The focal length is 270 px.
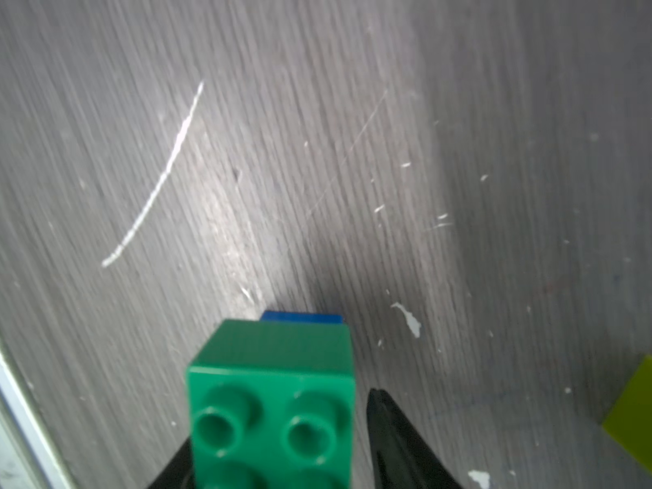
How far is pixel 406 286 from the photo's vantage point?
0.338ft

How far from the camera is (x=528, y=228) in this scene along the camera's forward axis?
97mm

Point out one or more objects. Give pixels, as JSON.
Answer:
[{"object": "dark green brick", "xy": [271, 360]}, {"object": "blue brick", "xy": [300, 317]}]

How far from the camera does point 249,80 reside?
3.62 inches

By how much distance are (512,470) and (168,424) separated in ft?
0.486

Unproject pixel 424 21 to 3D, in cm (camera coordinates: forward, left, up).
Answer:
(8.7, -3.0, 6.4)

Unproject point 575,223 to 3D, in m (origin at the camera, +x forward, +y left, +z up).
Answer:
(0.097, -0.083, 0.007)

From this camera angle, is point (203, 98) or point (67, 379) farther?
point (67, 379)

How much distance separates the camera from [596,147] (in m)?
0.092

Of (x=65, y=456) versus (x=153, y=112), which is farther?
(x=65, y=456)

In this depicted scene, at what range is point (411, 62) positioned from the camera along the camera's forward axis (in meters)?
0.089

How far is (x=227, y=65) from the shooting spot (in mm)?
91

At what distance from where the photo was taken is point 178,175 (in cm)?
9.9

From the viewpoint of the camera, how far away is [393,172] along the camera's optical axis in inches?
3.77

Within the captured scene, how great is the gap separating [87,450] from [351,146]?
18.0 centimetres

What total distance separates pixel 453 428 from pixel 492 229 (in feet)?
0.248

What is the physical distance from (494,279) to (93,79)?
15.8cm
